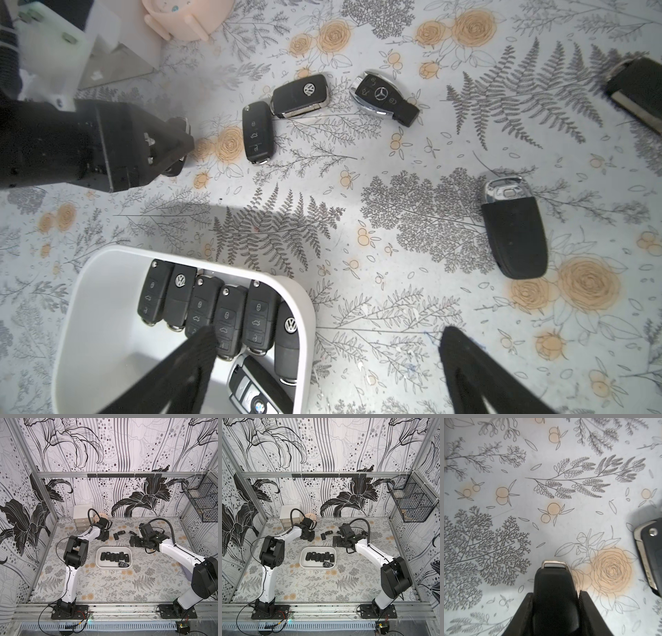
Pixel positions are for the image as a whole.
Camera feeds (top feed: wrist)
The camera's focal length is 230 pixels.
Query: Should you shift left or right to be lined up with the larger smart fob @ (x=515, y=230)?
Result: Hmm, right.
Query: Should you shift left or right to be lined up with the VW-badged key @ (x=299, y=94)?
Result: Hmm, left.
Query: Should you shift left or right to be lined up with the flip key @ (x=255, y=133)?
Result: Hmm, left.
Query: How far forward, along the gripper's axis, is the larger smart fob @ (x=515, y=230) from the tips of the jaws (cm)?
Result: About 10.1cm along the axis.
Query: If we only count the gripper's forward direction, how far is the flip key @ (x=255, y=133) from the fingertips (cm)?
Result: About 20.5cm.
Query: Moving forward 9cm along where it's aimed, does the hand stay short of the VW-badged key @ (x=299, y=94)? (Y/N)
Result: Y
